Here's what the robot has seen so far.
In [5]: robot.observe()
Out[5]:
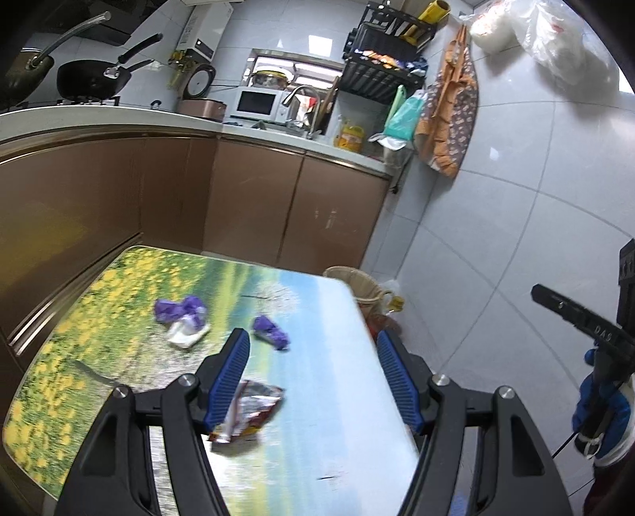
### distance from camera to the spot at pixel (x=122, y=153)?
0.431 meters.

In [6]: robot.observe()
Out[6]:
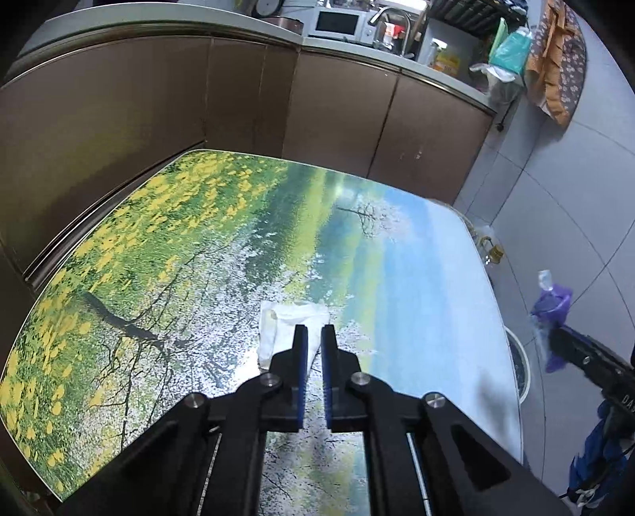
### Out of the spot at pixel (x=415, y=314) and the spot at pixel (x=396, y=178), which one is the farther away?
The spot at pixel (x=396, y=178).

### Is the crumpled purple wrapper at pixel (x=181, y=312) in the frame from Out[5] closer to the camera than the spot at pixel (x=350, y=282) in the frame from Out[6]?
Nope.

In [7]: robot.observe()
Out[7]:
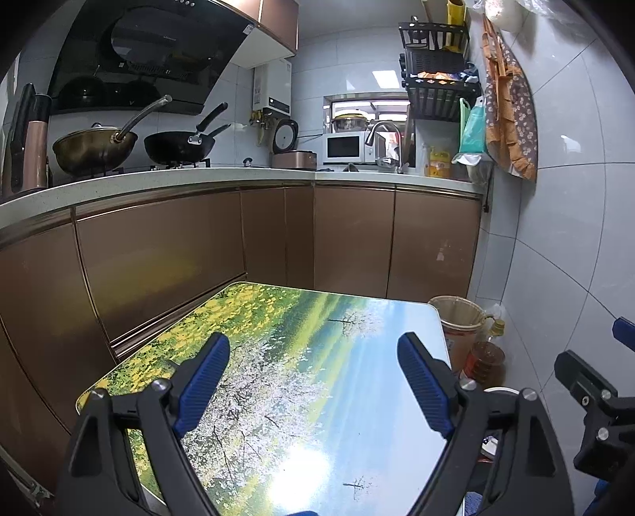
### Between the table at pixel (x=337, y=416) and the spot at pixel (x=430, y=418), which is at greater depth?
The table at pixel (x=337, y=416).

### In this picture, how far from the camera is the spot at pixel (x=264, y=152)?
1.699 meters.

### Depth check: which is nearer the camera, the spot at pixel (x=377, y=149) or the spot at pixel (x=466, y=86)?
The spot at pixel (x=466, y=86).

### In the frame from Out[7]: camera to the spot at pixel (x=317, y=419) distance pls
0.285 meters.

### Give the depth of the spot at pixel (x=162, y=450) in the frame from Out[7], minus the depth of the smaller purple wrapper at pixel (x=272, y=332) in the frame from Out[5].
-0.338 meters.

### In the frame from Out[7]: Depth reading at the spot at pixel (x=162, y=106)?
0.828 meters.

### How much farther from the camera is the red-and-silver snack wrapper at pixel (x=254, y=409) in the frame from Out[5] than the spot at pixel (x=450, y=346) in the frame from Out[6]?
0.035 meters.

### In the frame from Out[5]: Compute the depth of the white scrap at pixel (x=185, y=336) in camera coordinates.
0.325 meters.

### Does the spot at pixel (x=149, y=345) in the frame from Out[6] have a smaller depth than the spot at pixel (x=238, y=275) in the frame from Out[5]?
Yep.

